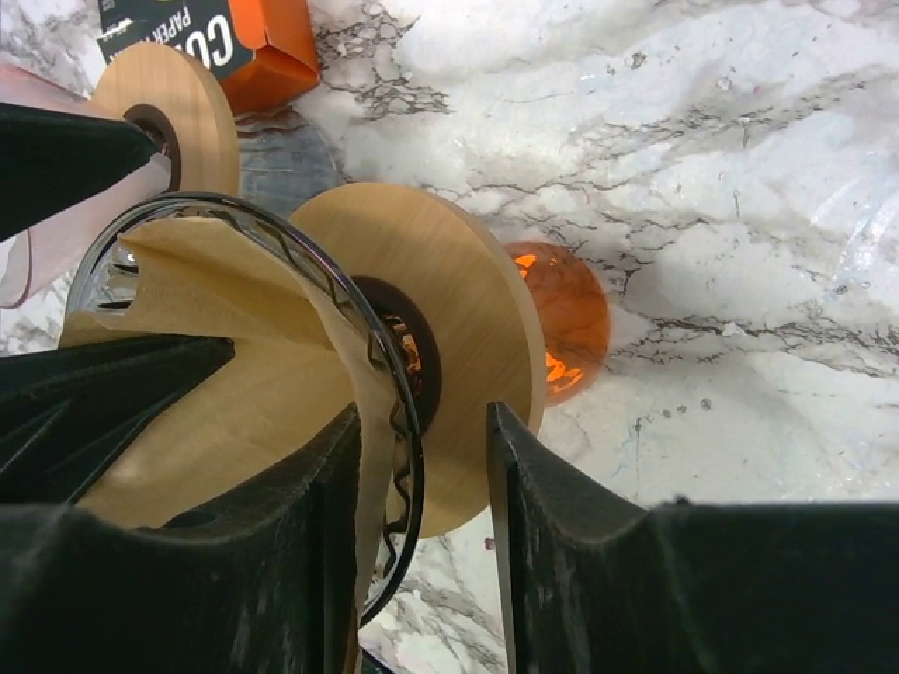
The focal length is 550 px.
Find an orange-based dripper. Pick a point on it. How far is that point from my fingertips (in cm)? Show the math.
Where the fingertips would meet: pixel (432, 413), depth ~ 14.9 cm
Orange-based dripper: pixel (566, 291), depth ~ 28.6 cm
Ahead = object depth - fingertip depth = 28.6 - 14.9 = 13.7 cm
Right of the fingertips ~ 6.4 cm
Down from the fingertips ~ -4.5 cm
Straight-line distance = sqrt(ahead**2 + right**2 + down**2) = sqrt(13.7**2 + 6.4**2 + (-4.5)**2) = 15.8 cm
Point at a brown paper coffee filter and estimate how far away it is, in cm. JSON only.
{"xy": [186, 266], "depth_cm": 14.0}
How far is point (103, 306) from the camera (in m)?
0.143
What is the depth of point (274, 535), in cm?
6.5
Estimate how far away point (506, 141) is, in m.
0.297
